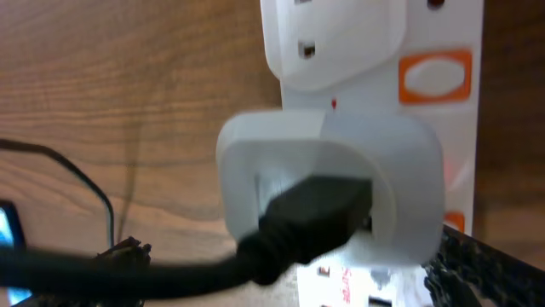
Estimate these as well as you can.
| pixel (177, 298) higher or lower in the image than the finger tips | lower |
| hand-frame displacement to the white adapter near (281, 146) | 0.3 cm right, 4.1 cm up, 0.2 cm back |
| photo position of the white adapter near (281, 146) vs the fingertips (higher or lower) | higher |
